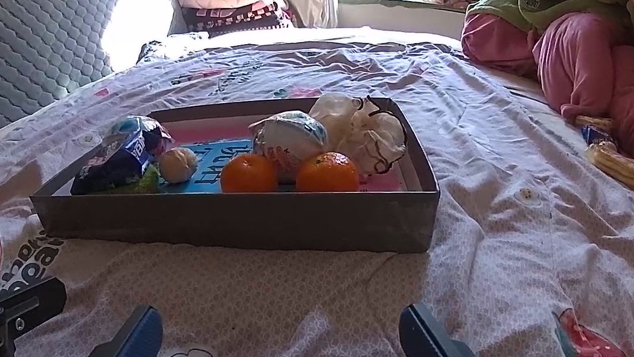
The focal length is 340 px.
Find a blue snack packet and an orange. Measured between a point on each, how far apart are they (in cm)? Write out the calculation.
Blue snack packet: pixel (133, 143), depth ≈ 24.2 cm
Orange: pixel (324, 173), depth ≈ 19.9 cm
Gap across the image ≈ 14.7 cm
Depth gap = 24.2 − 19.9 = 4.3 cm
Straight-line distance = √(gap across the image² + depth gap²) = √(14.7² + 4.3²) = 15.3 cm
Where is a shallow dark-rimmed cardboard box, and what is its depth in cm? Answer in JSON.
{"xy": [396, 222], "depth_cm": 17.7}
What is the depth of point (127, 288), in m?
0.176
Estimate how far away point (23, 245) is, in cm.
20.7
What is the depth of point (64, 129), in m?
0.432
